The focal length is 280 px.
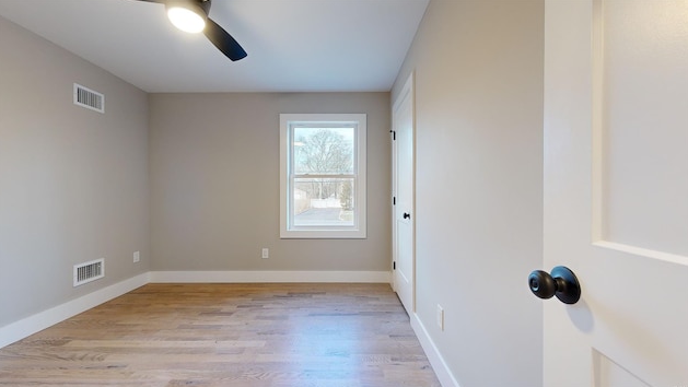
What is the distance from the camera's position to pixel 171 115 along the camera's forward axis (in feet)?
11.4

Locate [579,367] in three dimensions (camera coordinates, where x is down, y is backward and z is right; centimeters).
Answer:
(31, -51, 42)

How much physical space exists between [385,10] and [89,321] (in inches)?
136

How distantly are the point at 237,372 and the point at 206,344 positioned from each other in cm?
46

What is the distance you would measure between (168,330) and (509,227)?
257 cm

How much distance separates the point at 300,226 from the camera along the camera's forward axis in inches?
140

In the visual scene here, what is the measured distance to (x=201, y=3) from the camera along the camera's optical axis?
1674mm

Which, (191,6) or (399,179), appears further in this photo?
(399,179)

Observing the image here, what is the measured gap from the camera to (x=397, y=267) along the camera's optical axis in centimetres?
304

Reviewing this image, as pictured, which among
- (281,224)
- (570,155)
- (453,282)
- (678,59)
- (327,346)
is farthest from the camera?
(281,224)

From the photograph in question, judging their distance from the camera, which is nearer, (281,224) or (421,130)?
(421,130)

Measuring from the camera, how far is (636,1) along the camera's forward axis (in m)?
0.42

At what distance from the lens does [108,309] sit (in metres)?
2.69

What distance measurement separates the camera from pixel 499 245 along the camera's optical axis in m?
1.07

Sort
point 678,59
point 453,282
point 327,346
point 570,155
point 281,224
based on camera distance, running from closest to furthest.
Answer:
point 678,59, point 570,155, point 453,282, point 327,346, point 281,224

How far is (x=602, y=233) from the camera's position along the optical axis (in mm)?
469

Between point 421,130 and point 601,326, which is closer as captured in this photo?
point 601,326

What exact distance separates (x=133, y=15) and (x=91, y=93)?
1239 mm

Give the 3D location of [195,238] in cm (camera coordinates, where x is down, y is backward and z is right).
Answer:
(56, -350, -183)

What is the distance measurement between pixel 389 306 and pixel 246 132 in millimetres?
2562

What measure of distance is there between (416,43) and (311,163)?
6.06 feet

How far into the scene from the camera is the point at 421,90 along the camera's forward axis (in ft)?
6.74

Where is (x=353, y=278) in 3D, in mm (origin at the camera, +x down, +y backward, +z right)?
(1028, -3446, 120)
